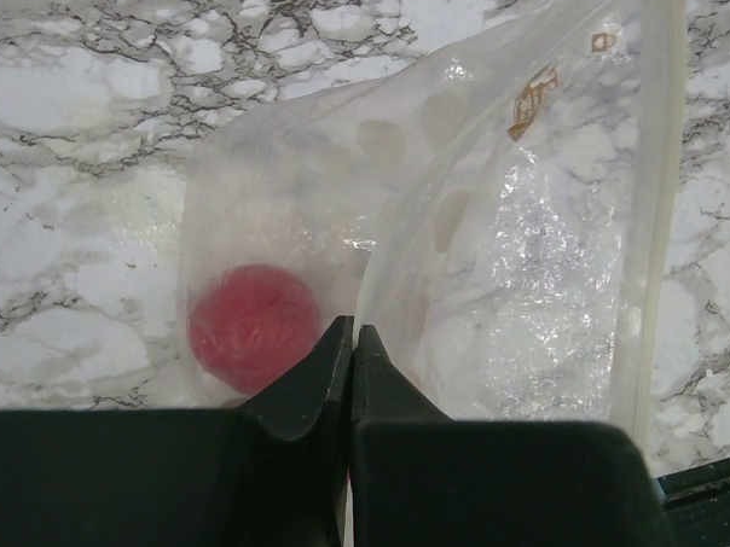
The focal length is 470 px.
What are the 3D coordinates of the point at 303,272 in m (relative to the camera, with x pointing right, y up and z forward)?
(-0.042, 0.001, 0.324)

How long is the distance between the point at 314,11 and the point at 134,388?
270mm

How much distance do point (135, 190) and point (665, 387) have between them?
0.402m

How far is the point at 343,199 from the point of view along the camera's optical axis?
32.6cm

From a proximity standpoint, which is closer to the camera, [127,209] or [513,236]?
[127,209]

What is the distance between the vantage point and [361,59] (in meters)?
0.308

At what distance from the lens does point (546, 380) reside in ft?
1.120

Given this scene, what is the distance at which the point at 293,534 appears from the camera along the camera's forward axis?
2.40 inches

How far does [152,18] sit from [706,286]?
427 mm

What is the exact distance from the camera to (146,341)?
0.307m

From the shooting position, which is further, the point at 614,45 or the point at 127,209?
the point at 614,45

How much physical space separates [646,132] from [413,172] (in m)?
0.172

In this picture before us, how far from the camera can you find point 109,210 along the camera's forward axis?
11.71 inches

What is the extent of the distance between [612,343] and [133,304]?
33.7cm

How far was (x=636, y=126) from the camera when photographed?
336mm

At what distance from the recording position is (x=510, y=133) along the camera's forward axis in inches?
13.27

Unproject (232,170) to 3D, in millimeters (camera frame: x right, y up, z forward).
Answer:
(-85, 66, 304)

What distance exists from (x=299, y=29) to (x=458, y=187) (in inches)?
5.89

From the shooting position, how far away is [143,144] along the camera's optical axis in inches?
11.68

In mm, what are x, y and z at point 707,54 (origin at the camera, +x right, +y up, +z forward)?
(247, 158, 335)

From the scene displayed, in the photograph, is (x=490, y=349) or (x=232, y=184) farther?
(x=490, y=349)
